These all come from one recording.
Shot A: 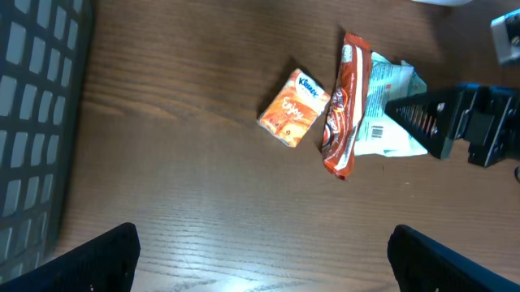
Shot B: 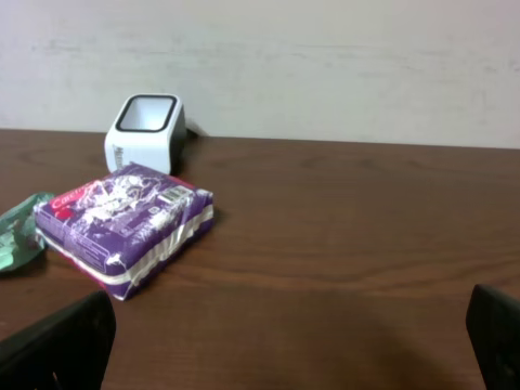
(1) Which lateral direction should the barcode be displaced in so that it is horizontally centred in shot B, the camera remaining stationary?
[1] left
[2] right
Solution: 2
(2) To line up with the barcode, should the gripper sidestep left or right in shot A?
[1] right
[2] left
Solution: 1
